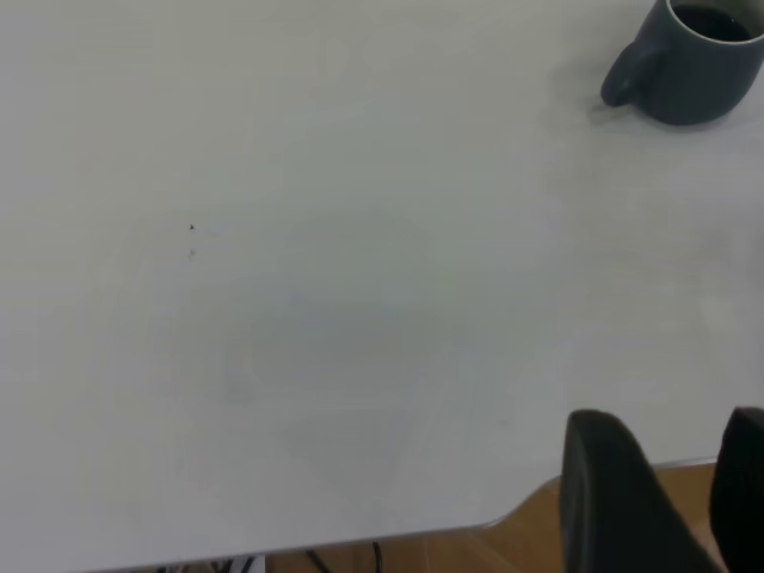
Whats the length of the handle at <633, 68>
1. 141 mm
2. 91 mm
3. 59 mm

3. 59 mm

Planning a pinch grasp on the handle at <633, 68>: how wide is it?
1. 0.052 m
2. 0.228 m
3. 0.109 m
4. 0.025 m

4. 0.025 m

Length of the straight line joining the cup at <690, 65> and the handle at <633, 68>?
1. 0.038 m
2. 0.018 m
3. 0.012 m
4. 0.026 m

1. 0.038 m

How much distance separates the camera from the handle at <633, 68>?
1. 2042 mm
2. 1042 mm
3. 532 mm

3. 532 mm

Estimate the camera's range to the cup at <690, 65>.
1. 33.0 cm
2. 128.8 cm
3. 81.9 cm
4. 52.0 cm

4. 52.0 cm

